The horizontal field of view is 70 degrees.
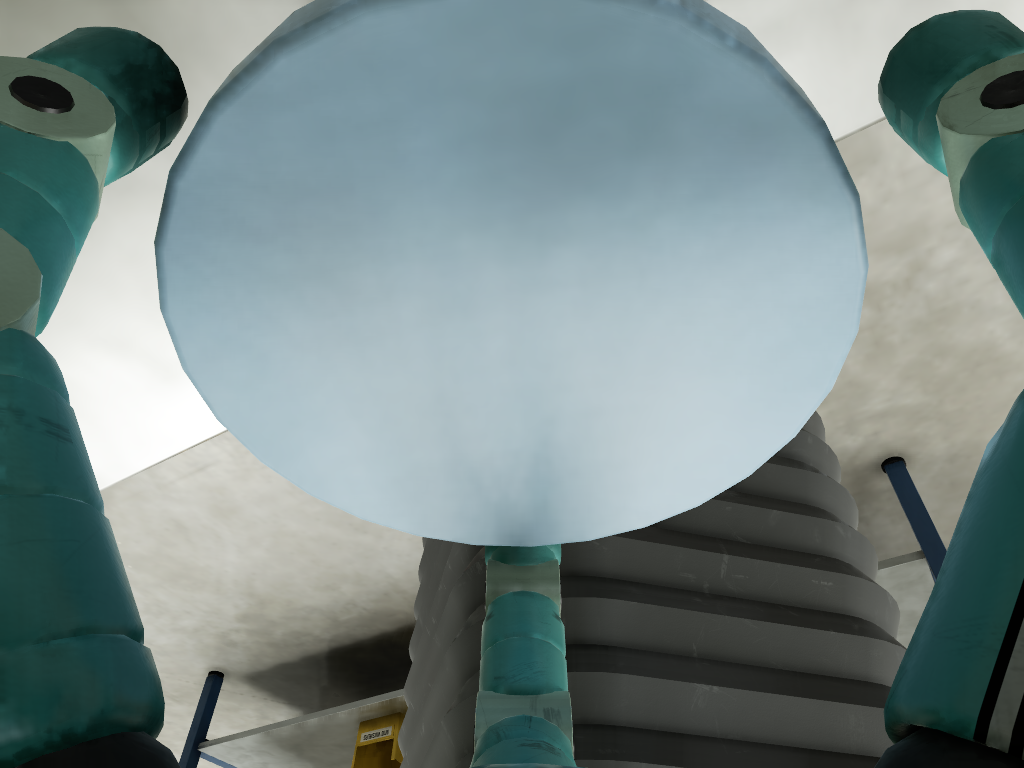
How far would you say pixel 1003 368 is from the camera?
4.744 feet

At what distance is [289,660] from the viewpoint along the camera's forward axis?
233.2cm

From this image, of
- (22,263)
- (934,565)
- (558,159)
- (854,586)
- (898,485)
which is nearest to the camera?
(22,263)

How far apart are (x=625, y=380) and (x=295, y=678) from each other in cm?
260.2

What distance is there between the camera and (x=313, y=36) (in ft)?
0.269

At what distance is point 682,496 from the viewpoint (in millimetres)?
137

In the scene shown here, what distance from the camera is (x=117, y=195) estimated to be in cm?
20.7

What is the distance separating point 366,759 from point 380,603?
0.420 m

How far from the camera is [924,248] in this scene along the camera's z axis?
1.260m

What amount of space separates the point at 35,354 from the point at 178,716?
306.2cm

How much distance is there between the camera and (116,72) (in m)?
0.099

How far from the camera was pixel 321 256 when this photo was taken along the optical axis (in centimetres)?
10.2

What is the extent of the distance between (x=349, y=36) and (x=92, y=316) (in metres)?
0.196

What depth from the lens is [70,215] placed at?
84 millimetres

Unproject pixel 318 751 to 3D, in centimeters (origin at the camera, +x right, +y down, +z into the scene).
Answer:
(-58.4, 110.9, 221.8)

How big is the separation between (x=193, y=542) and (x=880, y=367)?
5.470 feet

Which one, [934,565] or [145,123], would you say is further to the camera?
[934,565]

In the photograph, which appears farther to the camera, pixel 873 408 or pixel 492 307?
pixel 873 408

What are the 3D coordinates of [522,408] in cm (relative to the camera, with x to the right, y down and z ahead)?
(0.2, 0.4, 12.2)

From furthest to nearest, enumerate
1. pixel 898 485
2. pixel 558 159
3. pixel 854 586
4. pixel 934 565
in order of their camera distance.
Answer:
pixel 898 485 > pixel 934 565 > pixel 854 586 > pixel 558 159

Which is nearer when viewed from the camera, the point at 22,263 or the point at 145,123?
the point at 22,263

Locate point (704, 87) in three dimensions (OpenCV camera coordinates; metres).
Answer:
(0.022, -0.034, 0.085)

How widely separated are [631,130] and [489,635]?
0.347 ft
